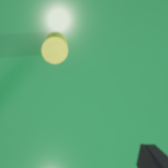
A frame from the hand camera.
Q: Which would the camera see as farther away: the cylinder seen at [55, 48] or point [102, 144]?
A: Point [102, 144]
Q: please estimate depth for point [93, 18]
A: 423 mm
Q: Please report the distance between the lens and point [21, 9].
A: 402 mm
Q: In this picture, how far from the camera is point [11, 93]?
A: 452 mm
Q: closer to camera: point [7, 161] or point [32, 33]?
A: Point [32, 33]
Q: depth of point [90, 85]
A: 466 mm
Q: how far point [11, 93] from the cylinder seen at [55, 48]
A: 172 mm
